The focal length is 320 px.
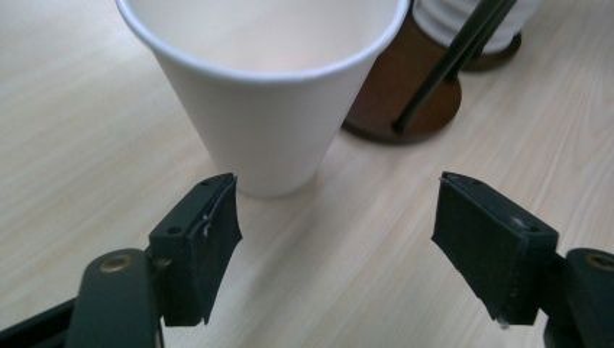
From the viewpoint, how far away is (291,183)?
0.540 ft

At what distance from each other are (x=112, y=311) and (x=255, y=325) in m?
0.11

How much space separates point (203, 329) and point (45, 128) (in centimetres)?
14.8

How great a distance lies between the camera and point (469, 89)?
0.24m

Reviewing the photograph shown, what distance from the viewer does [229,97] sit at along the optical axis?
0.09 meters

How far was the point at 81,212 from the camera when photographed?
0.16 metres

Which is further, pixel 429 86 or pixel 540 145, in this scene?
pixel 540 145

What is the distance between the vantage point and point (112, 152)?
18.0cm

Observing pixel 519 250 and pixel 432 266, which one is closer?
pixel 519 250

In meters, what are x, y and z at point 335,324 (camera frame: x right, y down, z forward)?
(0.014, 0.073, 0.153)

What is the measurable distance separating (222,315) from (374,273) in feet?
0.26

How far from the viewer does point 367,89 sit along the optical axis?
0.688 feet

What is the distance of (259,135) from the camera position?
10.8 cm

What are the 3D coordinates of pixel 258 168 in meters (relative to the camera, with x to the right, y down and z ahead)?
(-0.022, -0.002, 0.139)

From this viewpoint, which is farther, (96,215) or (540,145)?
(540,145)

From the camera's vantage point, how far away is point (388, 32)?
0.285 ft

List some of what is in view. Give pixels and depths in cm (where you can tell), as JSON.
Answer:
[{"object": "dark brown holder", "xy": [404, 102]}, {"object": "single white cup", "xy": [268, 93], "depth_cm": 8.4}]

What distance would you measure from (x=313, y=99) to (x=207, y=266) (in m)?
0.05
